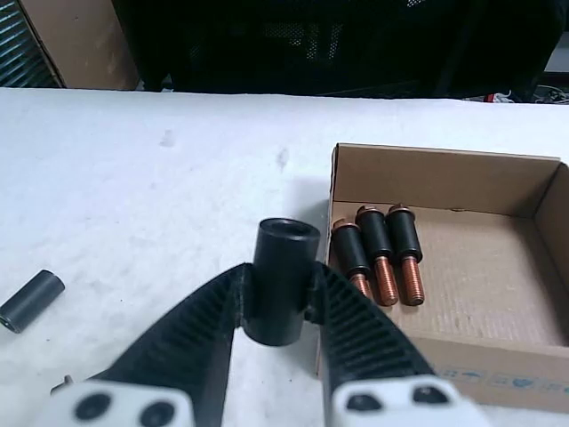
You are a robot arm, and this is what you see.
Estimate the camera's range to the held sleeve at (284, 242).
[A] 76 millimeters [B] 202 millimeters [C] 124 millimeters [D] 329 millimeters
C
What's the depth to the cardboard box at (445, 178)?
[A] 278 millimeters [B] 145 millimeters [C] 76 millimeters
A
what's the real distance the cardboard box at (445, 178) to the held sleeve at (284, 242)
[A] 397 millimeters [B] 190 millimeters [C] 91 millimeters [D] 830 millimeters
B
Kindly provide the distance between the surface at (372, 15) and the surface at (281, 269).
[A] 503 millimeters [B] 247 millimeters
A
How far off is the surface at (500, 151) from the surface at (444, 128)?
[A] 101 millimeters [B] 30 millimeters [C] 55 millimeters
C
